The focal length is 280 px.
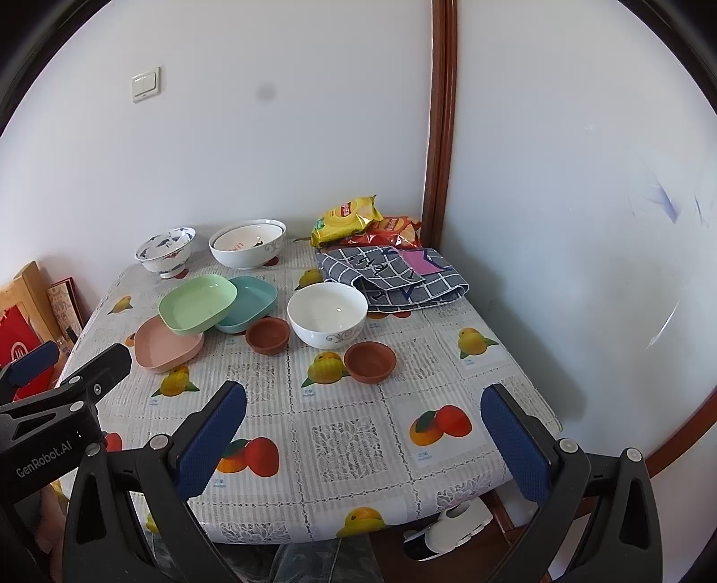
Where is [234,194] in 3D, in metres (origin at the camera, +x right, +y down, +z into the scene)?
(-0.356, -0.304, 0.652)

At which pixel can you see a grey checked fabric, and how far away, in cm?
[399,280], 53.3 cm

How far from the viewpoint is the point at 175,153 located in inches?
20.79

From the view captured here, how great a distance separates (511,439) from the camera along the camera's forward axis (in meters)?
0.081

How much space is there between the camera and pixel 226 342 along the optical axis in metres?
0.424

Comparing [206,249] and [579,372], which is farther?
[206,249]

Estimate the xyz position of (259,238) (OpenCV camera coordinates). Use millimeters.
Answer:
(-282, -180, 689)

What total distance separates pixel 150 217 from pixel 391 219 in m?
0.702

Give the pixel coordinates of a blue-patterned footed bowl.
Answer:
(166, 251)

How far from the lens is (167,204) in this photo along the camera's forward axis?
598mm

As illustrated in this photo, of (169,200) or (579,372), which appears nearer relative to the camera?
(579,372)

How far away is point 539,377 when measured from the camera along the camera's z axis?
0.500 metres

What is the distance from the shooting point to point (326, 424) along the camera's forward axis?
324 mm

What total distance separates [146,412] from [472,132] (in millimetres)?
894

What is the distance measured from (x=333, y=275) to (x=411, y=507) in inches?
15.57

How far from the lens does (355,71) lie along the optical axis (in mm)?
535

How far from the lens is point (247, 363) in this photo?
39.3cm

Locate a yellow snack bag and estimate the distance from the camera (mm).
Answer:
[347,218], 643 mm

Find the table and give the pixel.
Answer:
[354, 453]

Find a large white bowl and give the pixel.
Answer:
(248,245)

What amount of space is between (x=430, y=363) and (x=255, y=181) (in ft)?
2.058

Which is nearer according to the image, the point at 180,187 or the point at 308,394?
the point at 308,394
